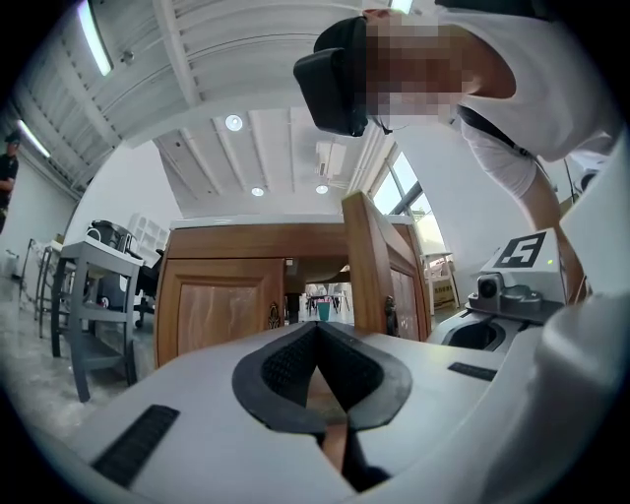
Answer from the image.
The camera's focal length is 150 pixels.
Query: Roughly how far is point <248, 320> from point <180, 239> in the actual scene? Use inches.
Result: 9.8 inches.
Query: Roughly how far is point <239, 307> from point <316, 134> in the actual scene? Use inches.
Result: 254.5 inches.
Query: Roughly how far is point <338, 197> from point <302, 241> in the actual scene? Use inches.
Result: 328.7 inches.
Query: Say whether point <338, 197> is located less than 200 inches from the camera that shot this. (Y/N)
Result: N.
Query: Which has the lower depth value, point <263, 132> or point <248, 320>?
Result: Point <248, 320>.
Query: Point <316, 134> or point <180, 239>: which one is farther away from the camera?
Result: Point <316, 134>.
